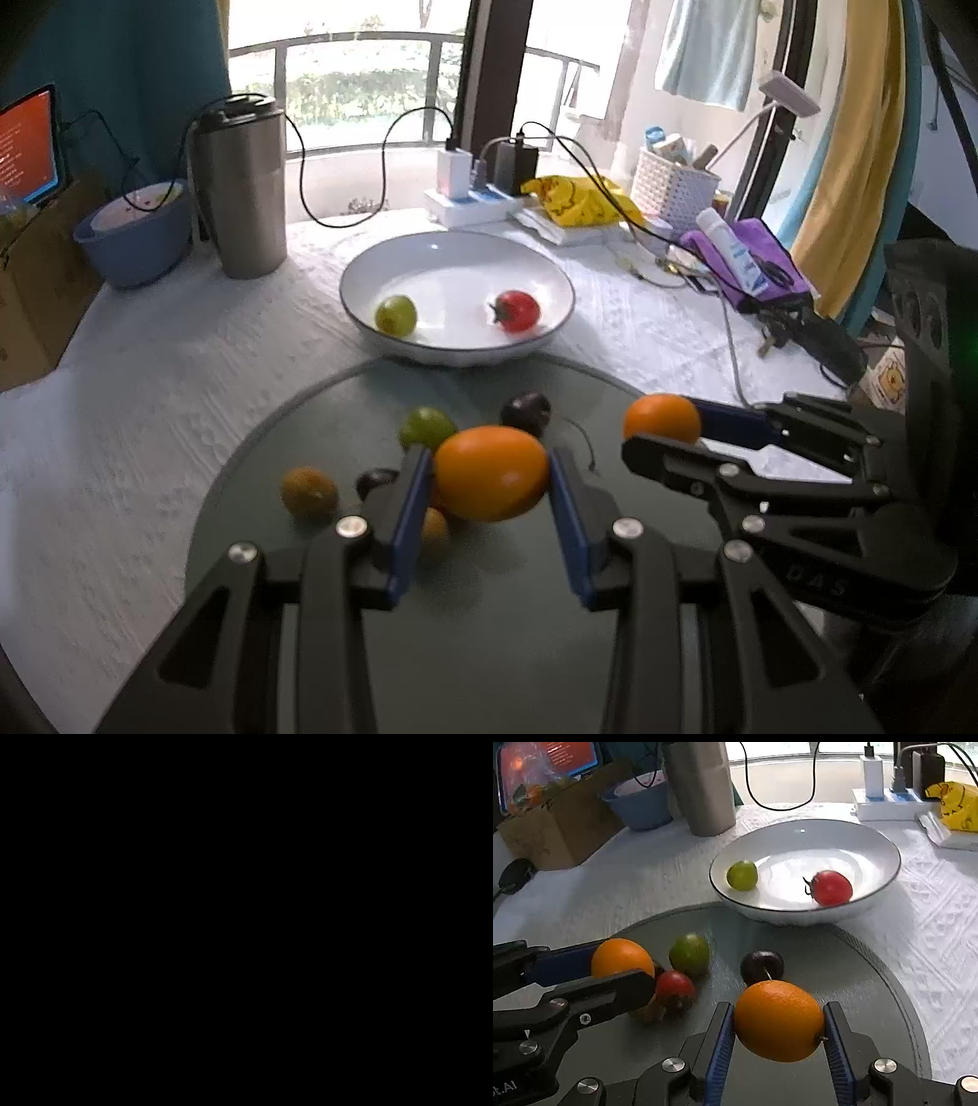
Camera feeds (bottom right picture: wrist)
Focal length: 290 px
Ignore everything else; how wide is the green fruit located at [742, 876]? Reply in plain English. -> It measures about 0.029 m.
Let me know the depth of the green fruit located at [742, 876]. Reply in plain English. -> Close to 0.258 m.
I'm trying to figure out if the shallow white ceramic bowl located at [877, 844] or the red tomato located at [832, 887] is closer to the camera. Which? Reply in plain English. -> Should be the red tomato.
